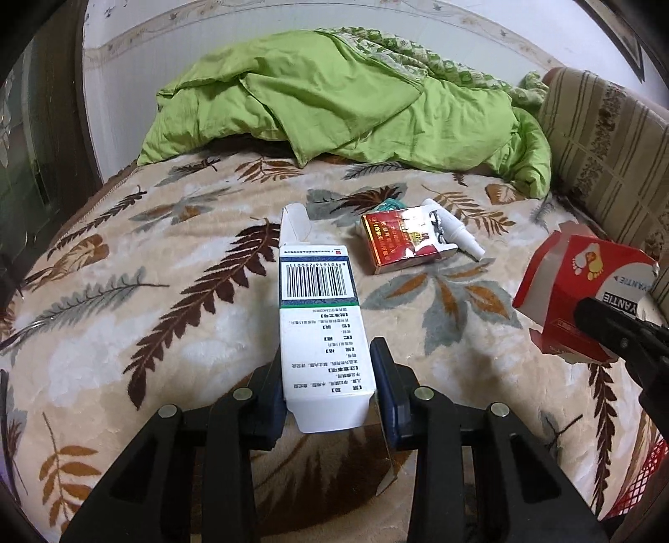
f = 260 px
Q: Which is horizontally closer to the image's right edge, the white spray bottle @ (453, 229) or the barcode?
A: the white spray bottle
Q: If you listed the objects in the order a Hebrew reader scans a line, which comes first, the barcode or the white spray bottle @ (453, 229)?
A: the white spray bottle
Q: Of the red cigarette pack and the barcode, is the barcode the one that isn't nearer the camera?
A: no
